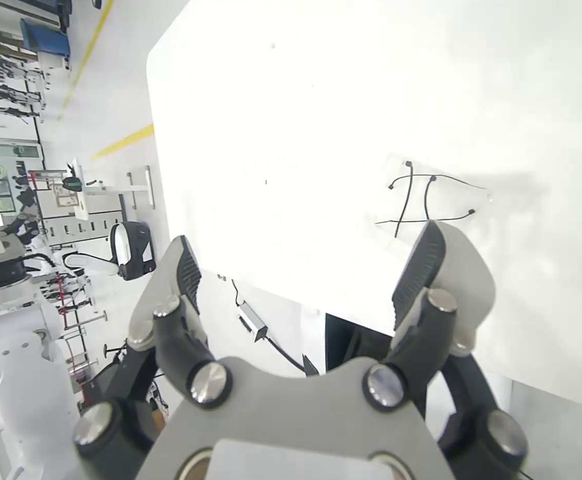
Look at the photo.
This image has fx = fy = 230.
i need the depth for pixel <176, 76>
No need to be exact. Answer in a sentence. -> I'd estimate 53 cm.
How far is pixel <548, 249> from pixel <140, 196>? No need to be exact. Tell me briefly. -> Roughly 349 cm in a straight line.
Calculate the distance from pixel <111, 173> to pixel <135, 360>. No need to be exact. Tell me briefly. -> Around 435 cm, point to point.
Where along the depth axis is pixel <111, 173>, counting from the camera? No need to be exact. Tell me briefly. -> 342 cm, roughly.
What depth would a depth sensor at the camera report for pixel <548, 249>? No need to be exact. Tell me briefly. -> About 19 cm.
